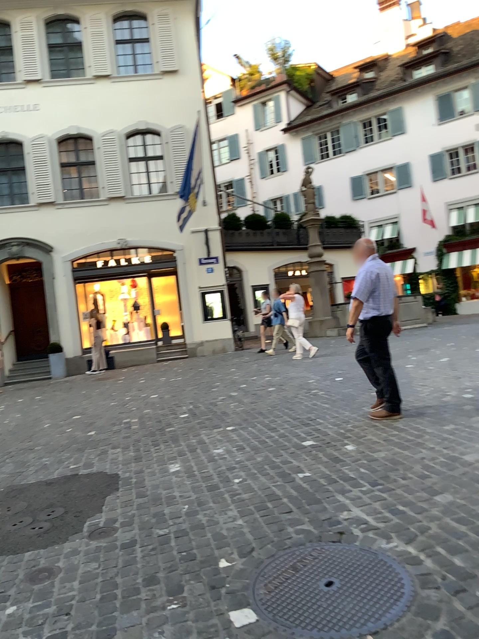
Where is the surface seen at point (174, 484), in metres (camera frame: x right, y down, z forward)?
(-0.45, 1.21, 3.74)

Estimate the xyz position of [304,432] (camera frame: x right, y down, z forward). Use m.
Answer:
(0.59, 1.06, 4.70)

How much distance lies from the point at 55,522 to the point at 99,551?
2.08 feet

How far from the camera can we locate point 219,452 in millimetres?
4402

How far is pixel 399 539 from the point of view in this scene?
264 cm

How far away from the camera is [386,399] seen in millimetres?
4691

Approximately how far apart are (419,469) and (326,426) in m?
1.33

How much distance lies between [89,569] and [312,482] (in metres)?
1.49

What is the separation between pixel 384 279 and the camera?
4668 millimetres

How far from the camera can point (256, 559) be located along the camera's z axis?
2602 mm

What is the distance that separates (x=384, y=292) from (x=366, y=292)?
158mm

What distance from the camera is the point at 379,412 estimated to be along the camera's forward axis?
473cm

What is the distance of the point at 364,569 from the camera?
243 centimetres

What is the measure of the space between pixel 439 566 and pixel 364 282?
269 cm

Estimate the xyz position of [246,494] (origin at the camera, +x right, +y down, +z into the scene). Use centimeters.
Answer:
(6, 117, 342)

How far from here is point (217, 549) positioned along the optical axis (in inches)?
108

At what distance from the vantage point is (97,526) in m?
3.19
